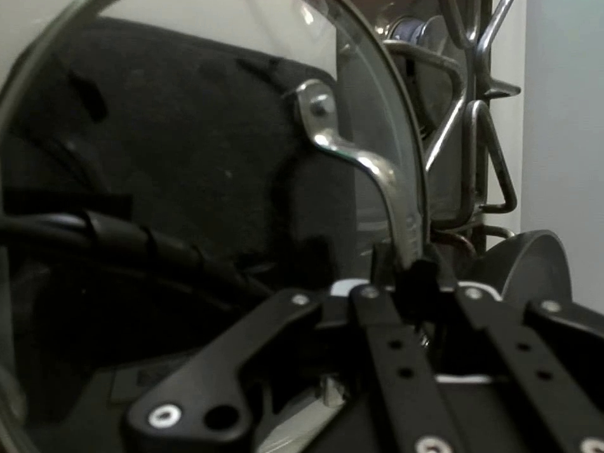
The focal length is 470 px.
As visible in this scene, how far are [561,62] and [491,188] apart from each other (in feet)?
0.51

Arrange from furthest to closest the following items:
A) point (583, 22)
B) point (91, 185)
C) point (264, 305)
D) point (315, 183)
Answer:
1. point (583, 22)
2. point (315, 183)
3. point (91, 185)
4. point (264, 305)

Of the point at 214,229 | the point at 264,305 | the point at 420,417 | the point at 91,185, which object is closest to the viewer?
the point at 420,417

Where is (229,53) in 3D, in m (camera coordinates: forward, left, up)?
(0.184, 0.028, 0.068)

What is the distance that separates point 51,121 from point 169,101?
4.0cm

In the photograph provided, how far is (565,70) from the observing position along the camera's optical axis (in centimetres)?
46.0

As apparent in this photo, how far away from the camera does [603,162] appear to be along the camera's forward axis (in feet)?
1.50

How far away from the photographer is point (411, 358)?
9.3 cm

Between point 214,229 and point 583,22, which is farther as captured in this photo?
point 583,22

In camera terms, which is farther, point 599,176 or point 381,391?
point 599,176

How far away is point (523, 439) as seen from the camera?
0.08 m

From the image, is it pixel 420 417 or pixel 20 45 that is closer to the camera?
pixel 420 417

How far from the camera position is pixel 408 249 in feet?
0.50

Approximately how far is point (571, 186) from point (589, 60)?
124 millimetres

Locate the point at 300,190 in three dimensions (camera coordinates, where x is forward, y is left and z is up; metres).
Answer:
(0.215, 0.001, 0.016)

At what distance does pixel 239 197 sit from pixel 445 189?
19.2 cm

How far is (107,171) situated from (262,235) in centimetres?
7.1

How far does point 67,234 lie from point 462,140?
28.3 centimetres

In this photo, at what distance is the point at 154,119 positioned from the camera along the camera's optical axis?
0.539ft

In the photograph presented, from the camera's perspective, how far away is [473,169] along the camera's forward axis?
328 mm

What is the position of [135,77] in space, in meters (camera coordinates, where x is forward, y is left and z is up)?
(0.158, 0.056, 0.050)

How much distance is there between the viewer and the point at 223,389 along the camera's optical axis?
0.296 ft

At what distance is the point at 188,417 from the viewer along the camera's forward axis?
83 mm
